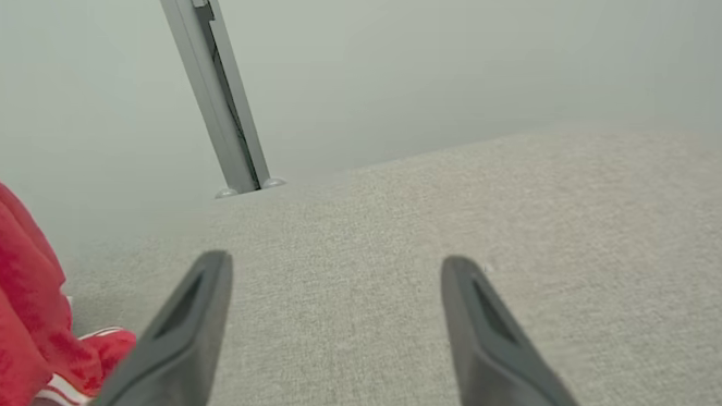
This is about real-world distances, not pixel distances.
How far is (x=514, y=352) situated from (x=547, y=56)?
0.700 m

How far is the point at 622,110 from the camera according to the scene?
750 millimetres

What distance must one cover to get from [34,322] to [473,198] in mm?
268

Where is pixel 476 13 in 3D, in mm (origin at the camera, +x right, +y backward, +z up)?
(142, -681, 234)

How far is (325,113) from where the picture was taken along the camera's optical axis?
72.4cm

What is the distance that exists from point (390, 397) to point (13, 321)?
0.509 feet

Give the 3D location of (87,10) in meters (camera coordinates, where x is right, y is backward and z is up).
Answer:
(-0.330, -0.641, 0.232)

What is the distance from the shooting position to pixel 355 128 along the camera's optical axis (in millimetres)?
737

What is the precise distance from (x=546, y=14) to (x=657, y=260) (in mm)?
491

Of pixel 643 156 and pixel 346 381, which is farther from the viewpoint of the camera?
pixel 643 156

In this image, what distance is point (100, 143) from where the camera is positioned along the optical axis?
2.350ft

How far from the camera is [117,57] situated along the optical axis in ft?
2.194

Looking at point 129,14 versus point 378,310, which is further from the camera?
point 129,14

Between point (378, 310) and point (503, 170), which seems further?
point (503, 170)

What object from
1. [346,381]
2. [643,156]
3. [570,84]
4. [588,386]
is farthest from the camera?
[570,84]

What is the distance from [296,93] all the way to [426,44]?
6.96 inches

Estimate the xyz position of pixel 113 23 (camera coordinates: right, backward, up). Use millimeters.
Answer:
(-302, -651, 219)

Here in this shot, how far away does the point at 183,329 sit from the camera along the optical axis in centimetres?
8.2

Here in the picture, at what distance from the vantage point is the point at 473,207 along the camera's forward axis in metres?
0.356

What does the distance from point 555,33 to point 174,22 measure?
477mm

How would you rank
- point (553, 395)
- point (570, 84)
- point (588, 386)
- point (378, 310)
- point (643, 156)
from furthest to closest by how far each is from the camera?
point (570, 84) > point (643, 156) > point (378, 310) > point (588, 386) > point (553, 395)

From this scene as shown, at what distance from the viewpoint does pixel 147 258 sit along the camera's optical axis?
37.3 centimetres

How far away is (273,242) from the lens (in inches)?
14.19
